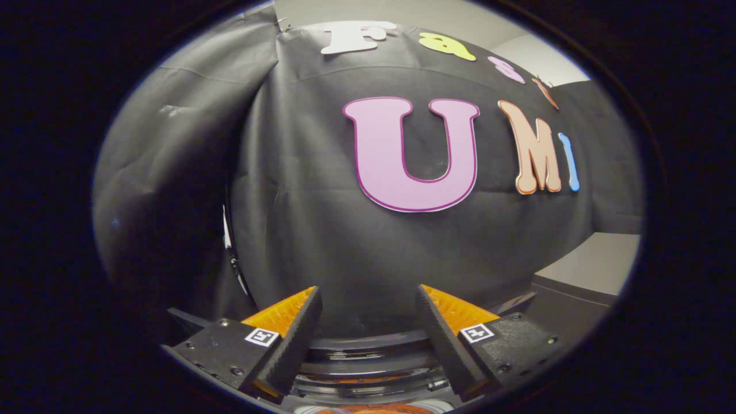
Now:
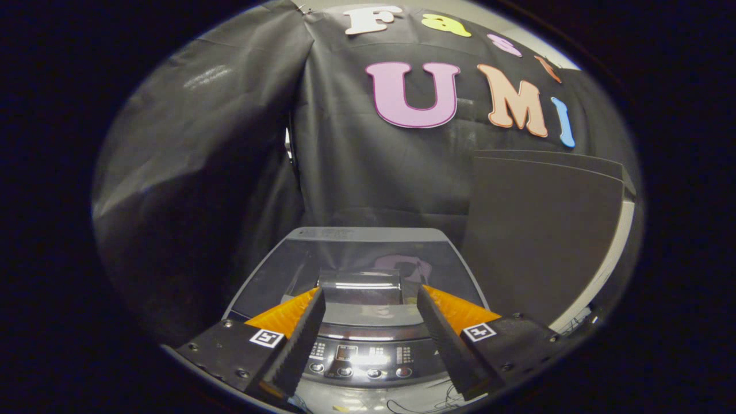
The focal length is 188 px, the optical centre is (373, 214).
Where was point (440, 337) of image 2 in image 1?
on the gripper
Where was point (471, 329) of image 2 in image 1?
on the gripper
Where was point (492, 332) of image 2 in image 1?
on the gripper
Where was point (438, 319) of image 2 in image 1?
on the gripper
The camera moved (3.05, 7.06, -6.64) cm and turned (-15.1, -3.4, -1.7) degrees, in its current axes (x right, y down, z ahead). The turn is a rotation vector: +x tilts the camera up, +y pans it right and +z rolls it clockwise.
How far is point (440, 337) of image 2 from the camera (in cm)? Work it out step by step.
In image 1: it moves with the camera, so can't triangulate
Depth ~ 7.9 cm
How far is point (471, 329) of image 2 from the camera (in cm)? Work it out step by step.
In image 1: it moves with the camera, so can't triangulate
Depth ~ 6.5 cm
